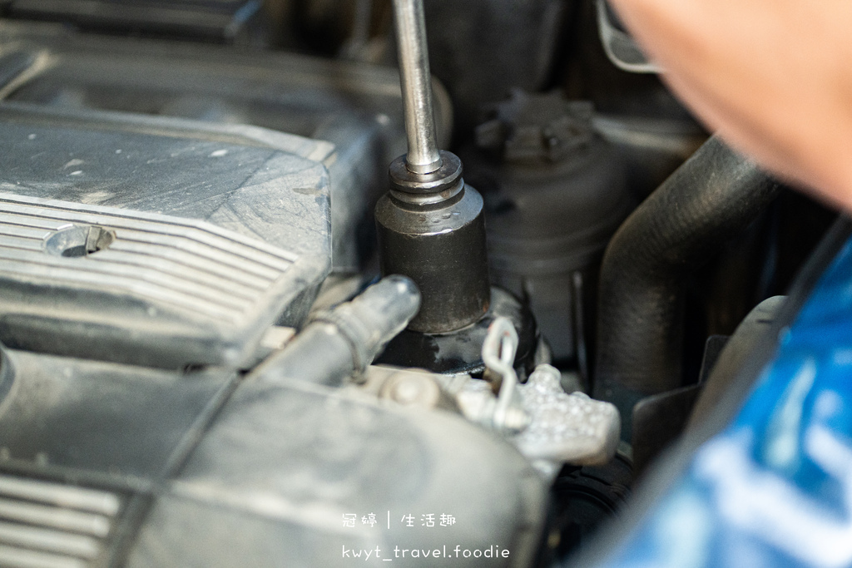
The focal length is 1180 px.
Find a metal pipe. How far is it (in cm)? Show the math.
Pixel: (344, 336)
Edges: (254, 379), (418, 290)
Apparent span = sqrt((418 - 254)^2 + (379 - 290)^2) = 187 px
Physical span: about 7.5 cm
Distance from the camera = focal length * physical span / apparent span = 1180 * 7.5 / 187 = 47.3 cm
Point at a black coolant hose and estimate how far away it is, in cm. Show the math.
Pixel: (666, 269)
Edges: (604, 399), (726, 146)
Apparent span = sqrt((726 - 604)^2 + (399 - 146)^2) = 281 px
Physical span: about 15.0 cm
Distance from the camera = focal length * physical span / apparent span = 1180 * 15.0 / 281 = 63.0 cm
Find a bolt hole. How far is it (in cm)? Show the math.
Pixel: (79, 241)
Edges: (44, 245), (114, 236)
Apparent span = sqrt((114 - 44)^2 + (245 - 236)^2) = 71 px
Physical span: about 3.1 cm
Distance from the camera = focal length * physical span / apparent span = 1180 * 3.1 / 71 = 51.5 cm
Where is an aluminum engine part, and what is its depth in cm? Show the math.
Pixel: (566, 422)
Edges: (517, 388), (613, 455)
Apparent span = sqrt((613 - 517)^2 + (455 - 388)^2) = 117 px
Physical span: about 4.7 cm
Distance from the camera = focal length * physical span / apparent span = 1180 * 4.7 / 117 = 47.4 cm
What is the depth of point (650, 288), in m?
0.64
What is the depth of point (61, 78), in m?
0.75
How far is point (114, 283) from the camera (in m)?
0.48
